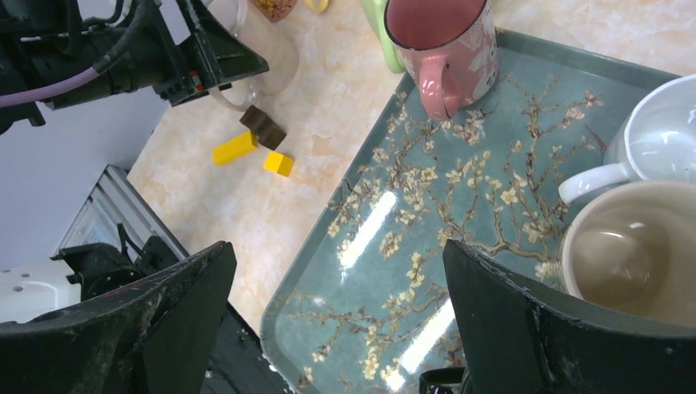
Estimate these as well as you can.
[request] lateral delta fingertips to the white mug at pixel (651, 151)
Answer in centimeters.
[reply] 26.2 cm to the right, approximately.
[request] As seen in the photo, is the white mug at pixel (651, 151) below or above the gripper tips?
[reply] In the photo, the white mug at pixel (651, 151) is above the gripper tips.
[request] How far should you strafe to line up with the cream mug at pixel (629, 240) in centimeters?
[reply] Roughly 23.9 cm to the right for the cream mug at pixel (629, 240).
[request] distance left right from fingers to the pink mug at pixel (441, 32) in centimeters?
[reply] It's 9.9 cm to the right.
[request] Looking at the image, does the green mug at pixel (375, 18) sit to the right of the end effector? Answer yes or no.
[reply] yes
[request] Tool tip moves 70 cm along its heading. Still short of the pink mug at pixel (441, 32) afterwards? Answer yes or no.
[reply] no
